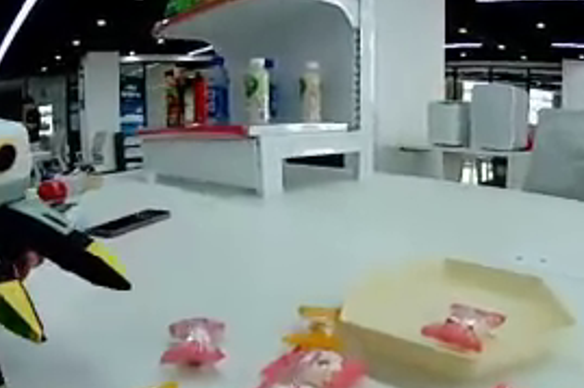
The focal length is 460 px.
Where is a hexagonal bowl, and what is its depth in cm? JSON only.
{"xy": [409, 298], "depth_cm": 46.5}
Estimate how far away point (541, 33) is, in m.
5.486
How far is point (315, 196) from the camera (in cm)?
107.5
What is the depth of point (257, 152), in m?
1.026
